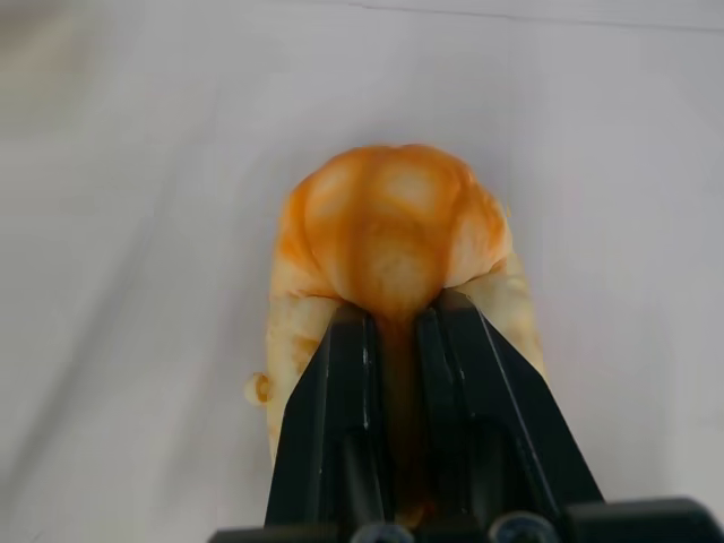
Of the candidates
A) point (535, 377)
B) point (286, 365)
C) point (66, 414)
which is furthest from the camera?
point (66, 414)

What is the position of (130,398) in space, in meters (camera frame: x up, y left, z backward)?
(-0.034, 0.060, -0.117)

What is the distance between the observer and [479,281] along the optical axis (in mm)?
96

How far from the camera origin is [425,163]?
0.093 metres

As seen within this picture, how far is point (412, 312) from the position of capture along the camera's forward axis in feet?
0.273

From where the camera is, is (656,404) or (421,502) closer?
(421,502)

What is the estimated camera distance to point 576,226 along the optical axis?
0.130m

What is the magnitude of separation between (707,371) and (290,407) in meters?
0.106

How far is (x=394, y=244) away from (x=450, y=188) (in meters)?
0.018

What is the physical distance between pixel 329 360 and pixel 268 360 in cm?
2.8

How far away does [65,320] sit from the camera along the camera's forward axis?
12.4 cm

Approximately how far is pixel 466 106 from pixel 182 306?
10.9 centimetres

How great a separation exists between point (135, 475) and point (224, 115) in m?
0.110

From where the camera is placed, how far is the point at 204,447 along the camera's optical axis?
4.39 inches

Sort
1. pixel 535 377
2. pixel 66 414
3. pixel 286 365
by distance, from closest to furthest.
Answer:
1. pixel 535 377
2. pixel 286 365
3. pixel 66 414

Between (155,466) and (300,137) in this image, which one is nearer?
(155,466)

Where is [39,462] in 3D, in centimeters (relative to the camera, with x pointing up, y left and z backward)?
(-4.8, 8.0, -11.2)

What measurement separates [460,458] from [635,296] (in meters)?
0.087

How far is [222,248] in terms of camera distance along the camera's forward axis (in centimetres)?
13.2

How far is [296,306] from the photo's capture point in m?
0.092

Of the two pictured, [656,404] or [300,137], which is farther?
[300,137]

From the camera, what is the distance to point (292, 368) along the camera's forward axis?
0.089 m

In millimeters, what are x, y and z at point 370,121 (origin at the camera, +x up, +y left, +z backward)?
(49, -4, -148)
